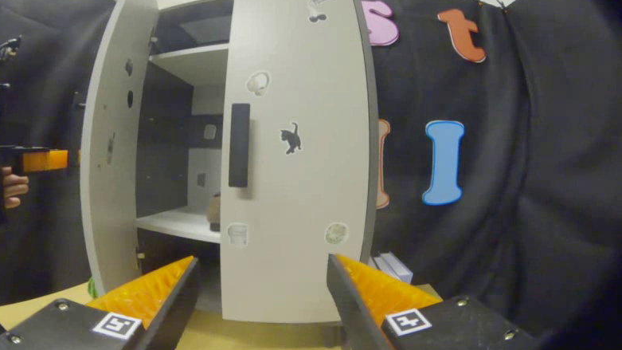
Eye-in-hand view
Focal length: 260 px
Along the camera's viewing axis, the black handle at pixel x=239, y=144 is 0.35 m out.
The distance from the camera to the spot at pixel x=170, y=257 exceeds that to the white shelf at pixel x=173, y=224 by 0.09 m.
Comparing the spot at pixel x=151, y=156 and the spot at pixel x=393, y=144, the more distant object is the spot at pixel x=393, y=144.
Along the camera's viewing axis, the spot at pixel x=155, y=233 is 0.55 m out.
